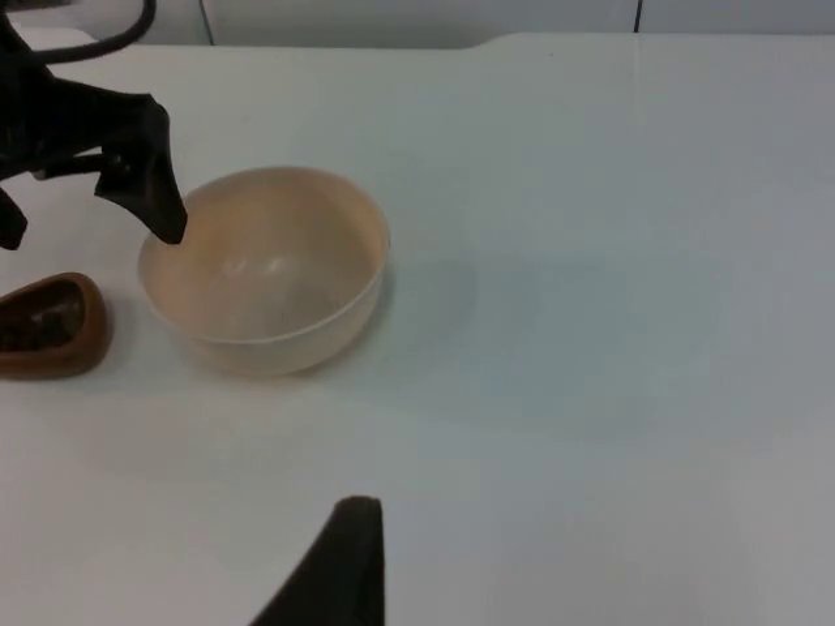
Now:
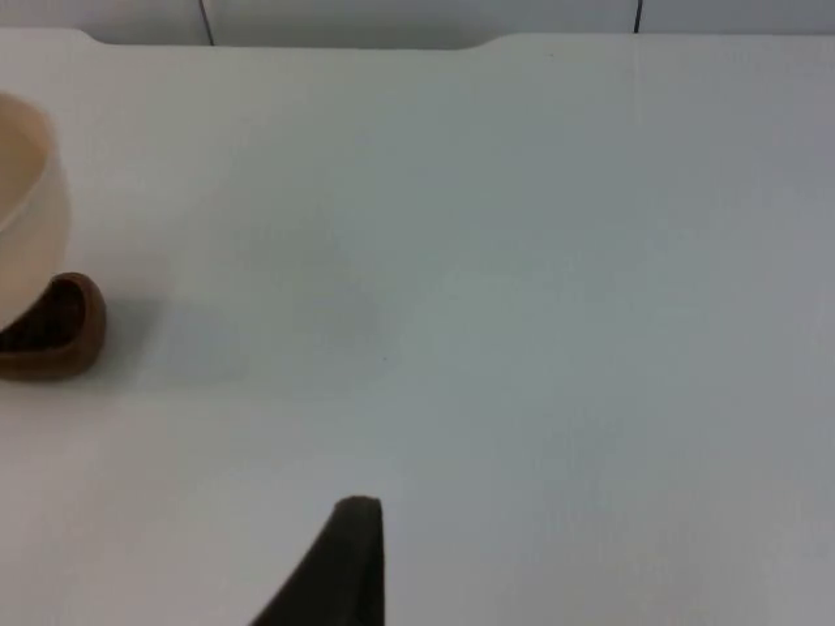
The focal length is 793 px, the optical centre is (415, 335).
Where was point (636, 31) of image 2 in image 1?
[635, 31]
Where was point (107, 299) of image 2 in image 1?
[108, 299]
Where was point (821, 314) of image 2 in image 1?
[820, 313]
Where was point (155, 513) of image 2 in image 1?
[156, 512]
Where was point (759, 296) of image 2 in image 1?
[759, 295]
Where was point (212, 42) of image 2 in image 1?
[212, 42]
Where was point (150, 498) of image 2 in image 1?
[150, 497]
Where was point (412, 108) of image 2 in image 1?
[412, 108]
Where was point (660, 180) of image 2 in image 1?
[660, 179]
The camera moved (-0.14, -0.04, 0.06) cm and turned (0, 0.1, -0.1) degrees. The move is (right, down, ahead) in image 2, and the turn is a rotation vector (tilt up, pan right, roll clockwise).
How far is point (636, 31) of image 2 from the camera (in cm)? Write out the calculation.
Match in image 1: (635, 31)
Lens distortion: small
Without the rotation = (635, 31) rotated by (0, -0.1, 0.1) degrees = (634, 32)
Parallax in x = 634 − 636 = -2 px, too small to triangulate
Depth by eye ≈ 71.8 cm
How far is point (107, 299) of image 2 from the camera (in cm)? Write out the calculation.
Match in image 1: (108, 299)
Lens distortion: small
Without the rotation = (108, 299) rotated by (0, -0.1, 0.1) degrees = (106, 298)
Parallax in x = 106 − 107 = -1 px, too small to triangulate
Depth by eye ≈ 54.0 cm
